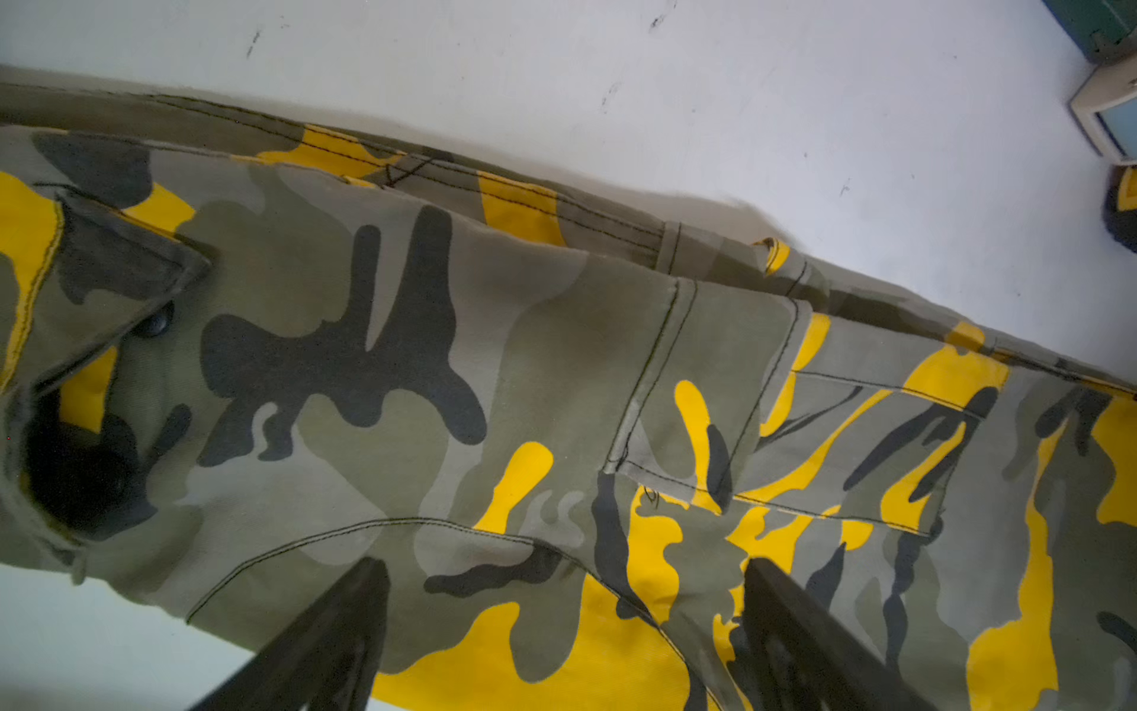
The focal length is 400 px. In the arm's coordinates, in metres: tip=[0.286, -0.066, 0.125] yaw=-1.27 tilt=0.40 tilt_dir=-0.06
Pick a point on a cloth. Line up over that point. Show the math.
Cloth: pixel (471, 376)
Spot straight below the gripper: (533, 454)
Error right in the image ≈ -0.027 m
Error up in the image ≈ 0.035 m
Image right, in the arm's axes = (cos(yaw), sin(yaw)) = (cos(-1.27), sin(-1.27)) = (0.296, -0.955)
Image up, in the arm's axes = (-sin(yaw), cos(yaw)) = (0.955, 0.296)
Move = error right × image right + error up × image up = -0.027 × (0.296, -0.955) + 0.035 × (0.955, 0.296) = (0.025, 0.036) m
Target = tip + move = (0.286, -0.066) + (0.025, 0.036) = (0.311, -0.030) m
Distance to move = √(0.025² + 0.036²) = 0.044 m
Already lined up (within 0.02 m)? 0.044 ≥ 0.02, so no
